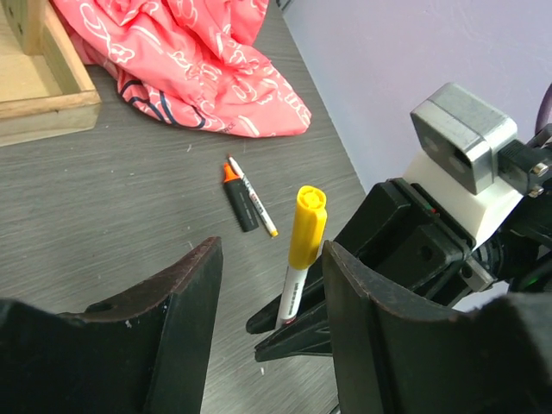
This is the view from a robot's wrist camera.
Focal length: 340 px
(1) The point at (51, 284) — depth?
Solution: ~31.2 cm
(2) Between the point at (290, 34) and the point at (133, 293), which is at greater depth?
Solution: The point at (290, 34)
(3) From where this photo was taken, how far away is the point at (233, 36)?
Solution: ~49.5 cm
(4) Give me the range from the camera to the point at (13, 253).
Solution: ~30.3 cm
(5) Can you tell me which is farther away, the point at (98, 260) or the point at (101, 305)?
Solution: The point at (98, 260)
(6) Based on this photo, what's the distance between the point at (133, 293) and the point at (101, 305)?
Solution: ~1.1 cm
